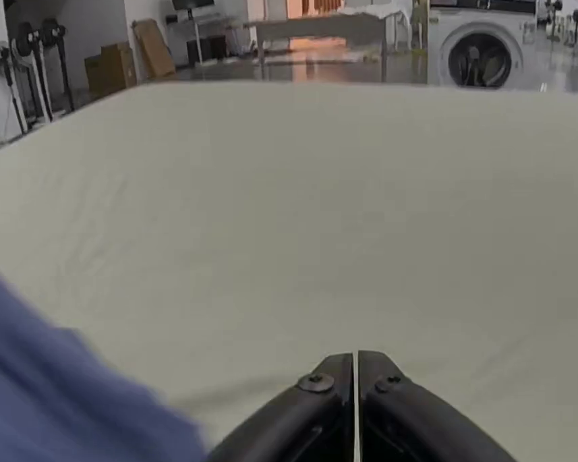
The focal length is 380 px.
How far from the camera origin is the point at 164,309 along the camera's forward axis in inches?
12.60

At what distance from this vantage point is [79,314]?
322 millimetres

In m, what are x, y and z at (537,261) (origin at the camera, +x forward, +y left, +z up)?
(0.296, -0.222, -0.033)

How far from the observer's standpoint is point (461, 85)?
1.852 meters

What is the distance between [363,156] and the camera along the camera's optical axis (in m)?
0.531

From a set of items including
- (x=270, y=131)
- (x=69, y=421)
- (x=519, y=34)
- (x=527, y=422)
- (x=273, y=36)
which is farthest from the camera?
(x=273, y=36)

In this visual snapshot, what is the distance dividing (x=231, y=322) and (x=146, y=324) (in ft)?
0.247

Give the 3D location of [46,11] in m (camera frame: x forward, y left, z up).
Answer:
(5.013, 4.293, 3.440)

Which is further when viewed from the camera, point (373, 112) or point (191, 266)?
point (373, 112)

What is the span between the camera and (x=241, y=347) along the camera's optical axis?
278mm

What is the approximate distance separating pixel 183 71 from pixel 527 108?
18.993ft

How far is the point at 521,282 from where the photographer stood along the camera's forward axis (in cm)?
28.0

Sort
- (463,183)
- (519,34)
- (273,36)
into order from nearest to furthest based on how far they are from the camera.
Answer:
(463,183), (519,34), (273,36)

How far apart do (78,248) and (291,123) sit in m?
0.446

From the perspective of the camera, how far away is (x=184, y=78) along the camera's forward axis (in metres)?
4.924

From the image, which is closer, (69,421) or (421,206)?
(69,421)

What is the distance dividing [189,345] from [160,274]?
9.9cm

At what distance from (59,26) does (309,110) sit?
13.782 ft

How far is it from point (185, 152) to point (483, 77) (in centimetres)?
187.3

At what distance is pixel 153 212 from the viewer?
18.18 inches

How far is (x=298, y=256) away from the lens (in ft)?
1.172

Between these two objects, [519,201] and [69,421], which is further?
[519,201]

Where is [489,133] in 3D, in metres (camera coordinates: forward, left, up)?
(0.564, -0.333, 0.160)
